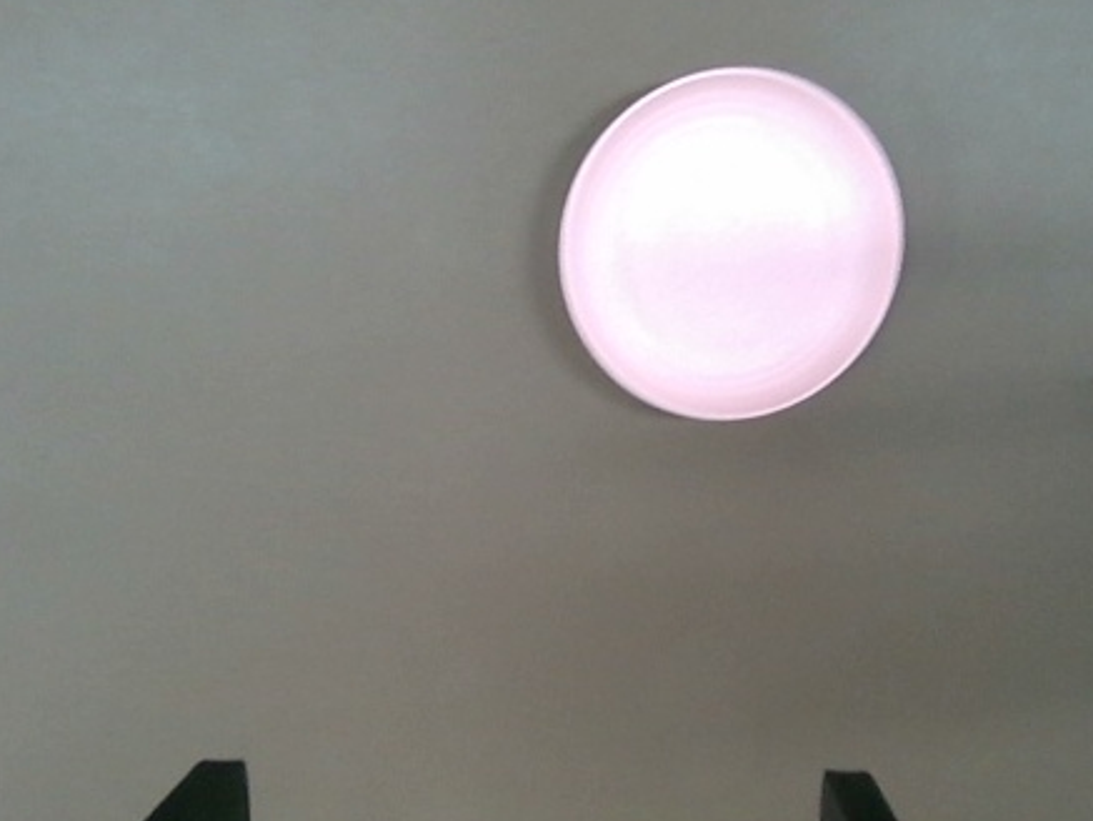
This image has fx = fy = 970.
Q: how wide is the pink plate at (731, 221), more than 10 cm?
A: yes
